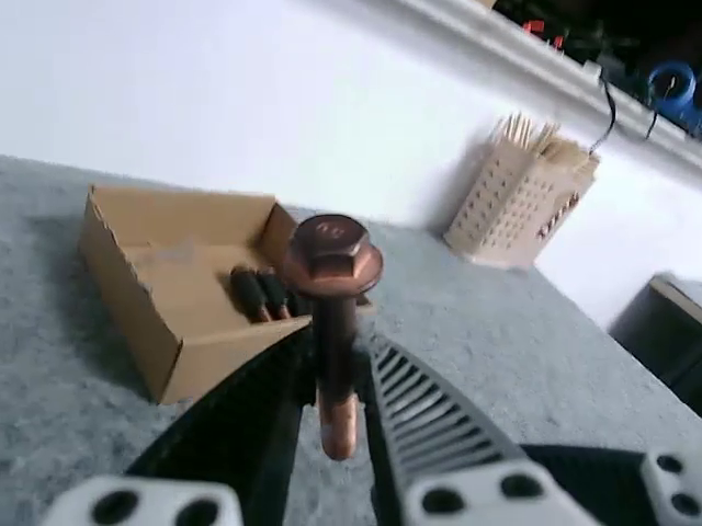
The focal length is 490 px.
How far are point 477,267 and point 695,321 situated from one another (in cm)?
73.7

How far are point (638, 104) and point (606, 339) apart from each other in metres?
0.338

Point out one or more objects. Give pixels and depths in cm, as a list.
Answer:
- box (166, 296): 34.7 cm
- copper bolt (332, 329): 11.5 cm

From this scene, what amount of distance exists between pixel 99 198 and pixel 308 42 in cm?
26.1

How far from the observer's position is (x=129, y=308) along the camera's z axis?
0.290 metres

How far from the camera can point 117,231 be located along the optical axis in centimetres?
36.2

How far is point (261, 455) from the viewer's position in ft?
0.286

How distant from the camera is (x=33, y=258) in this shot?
0.328 m

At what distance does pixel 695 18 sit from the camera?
83.2cm

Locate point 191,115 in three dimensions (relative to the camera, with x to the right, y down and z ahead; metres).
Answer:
(-0.153, -0.139, 0.473)

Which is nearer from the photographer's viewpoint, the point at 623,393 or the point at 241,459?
the point at 241,459

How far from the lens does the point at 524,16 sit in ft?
2.036

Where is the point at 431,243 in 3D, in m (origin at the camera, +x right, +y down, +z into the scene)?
(0.112, -0.024, 0.690)

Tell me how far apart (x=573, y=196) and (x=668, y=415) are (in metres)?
0.302

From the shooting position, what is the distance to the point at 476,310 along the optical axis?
56.5cm

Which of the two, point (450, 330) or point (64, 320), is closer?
point (64, 320)

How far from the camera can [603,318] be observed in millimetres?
1069

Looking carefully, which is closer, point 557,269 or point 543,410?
point 543,410
